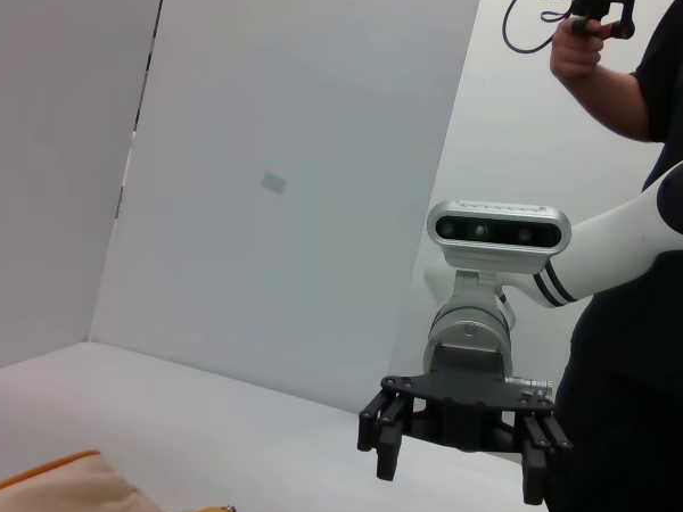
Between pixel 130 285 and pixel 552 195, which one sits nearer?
pixel 130 285

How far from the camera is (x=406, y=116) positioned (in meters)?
0.89

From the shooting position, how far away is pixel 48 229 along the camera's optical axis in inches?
30.85

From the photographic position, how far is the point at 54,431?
0.63 meters

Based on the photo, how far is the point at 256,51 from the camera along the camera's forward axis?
91.0 centimetres

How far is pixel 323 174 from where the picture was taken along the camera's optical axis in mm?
904

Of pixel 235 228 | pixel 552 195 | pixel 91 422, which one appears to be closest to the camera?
pixel 91 422

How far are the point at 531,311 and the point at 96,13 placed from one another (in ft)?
4.67

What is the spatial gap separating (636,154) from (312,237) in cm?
123.2

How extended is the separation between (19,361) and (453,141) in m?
1.34

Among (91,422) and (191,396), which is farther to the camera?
(191,396)

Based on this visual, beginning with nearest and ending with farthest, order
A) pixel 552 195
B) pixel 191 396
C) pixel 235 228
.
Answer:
pixel 191 396 < pixel 235 228 < pixel 552 195

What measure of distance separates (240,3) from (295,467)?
1.937 feet

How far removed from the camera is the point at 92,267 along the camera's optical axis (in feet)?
2.98

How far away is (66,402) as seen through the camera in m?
0.71

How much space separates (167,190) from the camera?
92.9 cm

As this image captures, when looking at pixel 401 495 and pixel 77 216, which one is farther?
pixel 77 216

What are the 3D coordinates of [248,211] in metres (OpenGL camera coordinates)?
(-0.123, 0.060, -0.917)

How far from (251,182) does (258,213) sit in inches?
1.66

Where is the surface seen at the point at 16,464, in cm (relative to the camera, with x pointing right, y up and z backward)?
(-26.0, -16.7, -55.6)

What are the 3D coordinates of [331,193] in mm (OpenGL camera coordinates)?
(-13, 81, -904)

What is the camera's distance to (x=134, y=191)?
933mm

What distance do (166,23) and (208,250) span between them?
30.7 cm
